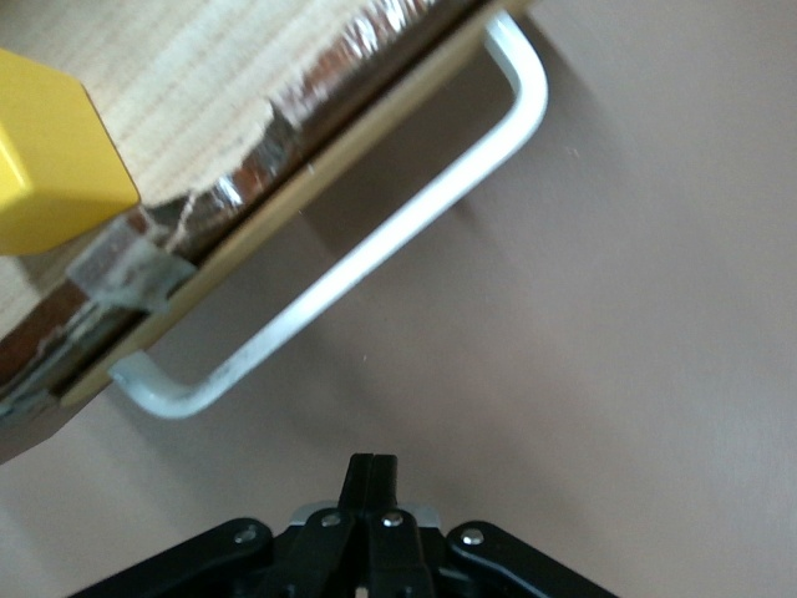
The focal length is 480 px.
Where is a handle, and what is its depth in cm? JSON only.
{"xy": [158, 395], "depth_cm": 15.9}
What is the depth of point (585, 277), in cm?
28.4
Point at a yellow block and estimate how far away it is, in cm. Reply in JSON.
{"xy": [65, 180], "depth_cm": 14.7}
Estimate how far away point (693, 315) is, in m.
0.28
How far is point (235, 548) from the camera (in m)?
0.11
